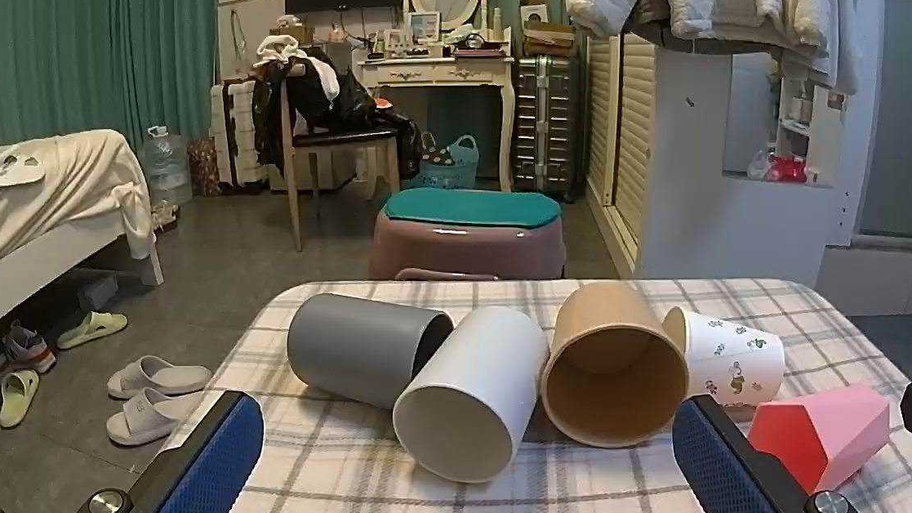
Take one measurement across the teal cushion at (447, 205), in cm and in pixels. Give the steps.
True span ≈ 31.1 cm
Edge pixels: (385, 203), (560, 211)
Apparent span = sqrt((560 - 385)^2 + (211 - 203)^2) = 175 px
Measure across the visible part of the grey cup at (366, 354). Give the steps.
True span ≈ 6.8 cm
Edge pixels: (359, 402), (375, 301)
Apparent span = sqrt((375 - 359)^2 + (402 - 301)^2) = 102 px
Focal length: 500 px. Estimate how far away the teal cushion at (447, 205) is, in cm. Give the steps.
Distance from the camera = focal length * true span / apparent span = 500 * 31.1 / 175 = 88.9 cm
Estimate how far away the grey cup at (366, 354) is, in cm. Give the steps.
Distance from the camera = focal length * true span / apparent span = 500 * 6.8 / 102 = 33.3 cm
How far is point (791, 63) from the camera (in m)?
1.032
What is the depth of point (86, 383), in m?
1.061
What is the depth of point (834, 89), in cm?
102.9
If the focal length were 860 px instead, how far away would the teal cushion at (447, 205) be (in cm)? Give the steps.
Distance from the camera = focal length * true span / apparent span = 860 * 31.1 / 175 = 152.8 cm
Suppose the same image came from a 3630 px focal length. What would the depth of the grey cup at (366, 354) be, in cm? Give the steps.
Distance from the camera = focal length * true span / apparent span = 3630 * 6.8 / 102 = 242.0 cm
